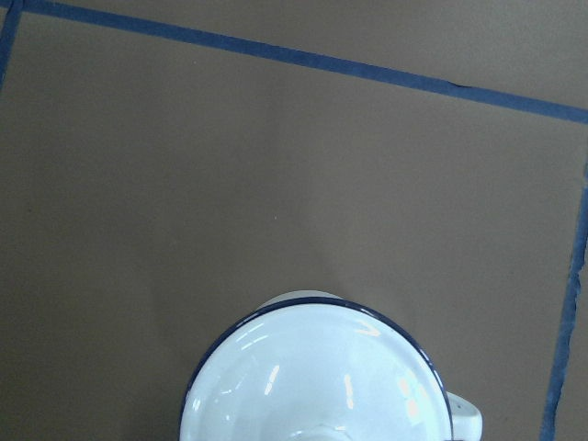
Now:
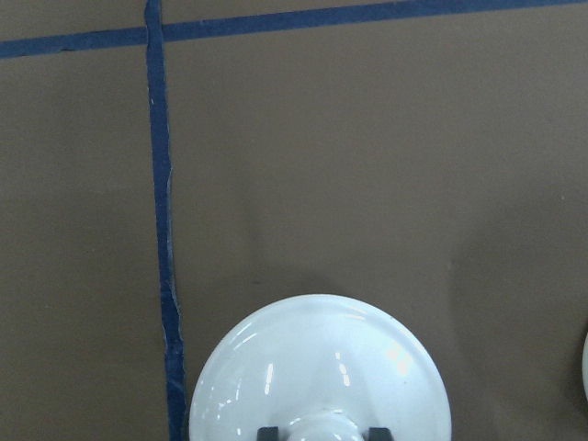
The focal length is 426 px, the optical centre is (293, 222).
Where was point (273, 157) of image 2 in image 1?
[74, 121]
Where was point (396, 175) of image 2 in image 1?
[159, 162]
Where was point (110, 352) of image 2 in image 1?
out of view
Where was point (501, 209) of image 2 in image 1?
[226, 210]
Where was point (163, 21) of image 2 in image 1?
out of view
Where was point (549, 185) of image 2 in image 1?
[269, 203]
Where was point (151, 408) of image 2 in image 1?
out of view
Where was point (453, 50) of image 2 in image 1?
[234, 81]
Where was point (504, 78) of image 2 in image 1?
[264, 114]
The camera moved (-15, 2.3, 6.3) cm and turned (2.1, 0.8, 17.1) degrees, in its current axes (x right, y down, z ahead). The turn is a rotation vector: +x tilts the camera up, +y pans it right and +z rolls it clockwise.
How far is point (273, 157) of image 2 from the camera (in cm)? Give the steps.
Same point in image 1: (74, 121)
Lens distortion: small
Without the rotation = (74, 121) rotated by (-2.1, -0.8, -17.1) degrees = (50, 206)
Disparity in x = 50 - 273 = -223 px
Pixels from centre = 50 - 293 = -243 px
Depth = (focal length * move right - pixels from centre * move ahead) / disparity = (426 * (-15) - (-243) * 6.3) / (-223) = (-6390 - (-1530.9)) / (-223) = -4859.1 / (-223) = 21.8 cm
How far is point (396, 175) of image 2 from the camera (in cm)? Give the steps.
Same point in image 1: (159, 162)
Lens distortion: small
Without the rotation = (159, 162) rotated by (-2.1, -0.8, -17.1) degrees = (143, 220)
Disparity in x = 143 - 396 = -253 px
Pixels from centre = 143 - 293 = -150 px
Depth = (focal length * move right - pixels from centre * move ahead) / disparity = (426 * (-15) - (-150) * 6.3) / (-253) = (-6390 - (-945)) / (-253) = -5445 / (-253) = 21.5 cm
